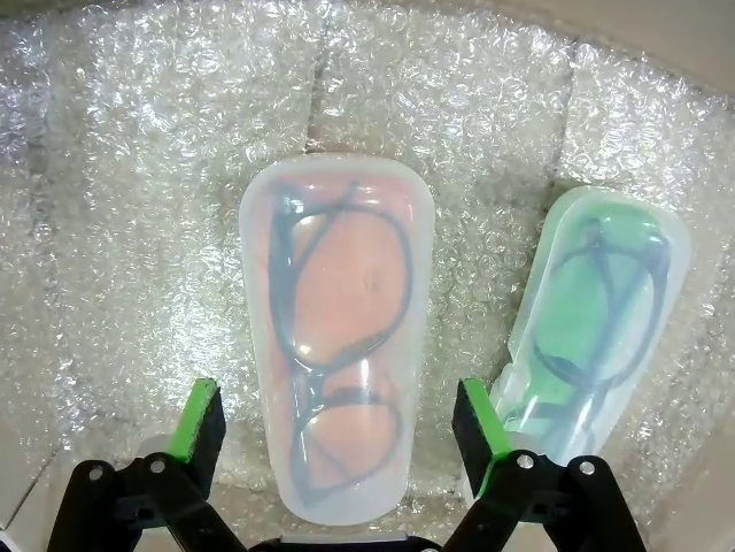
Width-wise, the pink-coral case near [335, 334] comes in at 6.8 centimeters.
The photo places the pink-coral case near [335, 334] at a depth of 15.3 centimeters.
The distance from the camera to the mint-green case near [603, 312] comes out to 14.0 centimeters.
